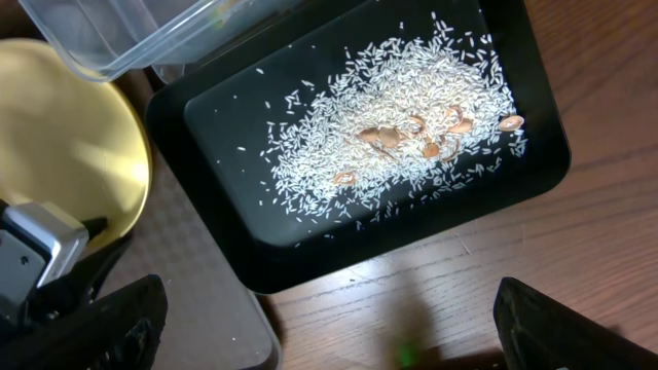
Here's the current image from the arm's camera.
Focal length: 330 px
camera-to-spot at 158,99 distance: 0.250 m
estimated depth of the spot at 71,154: 0.308 m
deeper of the spot at 346,280 and the spot at 62,316: the spot at 346,280
the spot at 531,31 z distance from camera: 0.204 m
the spot at 562,223 camera distance: 0.282 m
measured distance the spot at 346,280 to the spot at 531,31: 0.246 m
